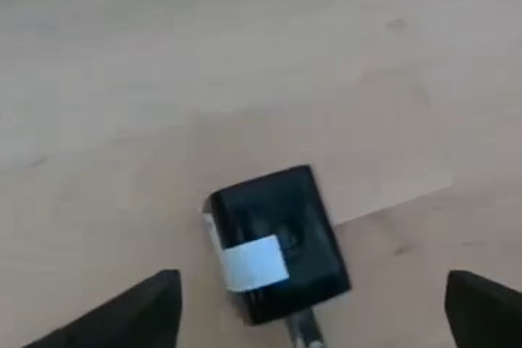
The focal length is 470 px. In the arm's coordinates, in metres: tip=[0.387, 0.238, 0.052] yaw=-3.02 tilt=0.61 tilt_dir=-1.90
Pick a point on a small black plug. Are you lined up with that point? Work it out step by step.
Small black plug: pixel (278, 246)
Spot straight below the gripper: (290, 287)
Gap right in the image ≈ -0.004 m
Gap up in the image ≈ 0.011 m
Image right, in the arm's axes = (cos(yaw), sin(yaw)) = (cos(-3.02), sin(-3.02)) = (-0.993, -0.121)
Image up, in the arm's axes = (-sin(yaw), cos(yaw)) = (0.121, -0.993)
Move = gap right * image right + gap up * image up = -0.004 * (-0.993, -0.121) + 0.011 * (0.121, -0.993) = (0.005, -0.010) m
New position = tip + move = (0.387, 0.238) + (0.005, -0.010) = (0.392, 0.228) m
Length of the move = sqrt(0.005^2 + (-0.010)^2) = 0.011 m
Lined up (within 0.02 m)? 0.011 < 0.02, so yes
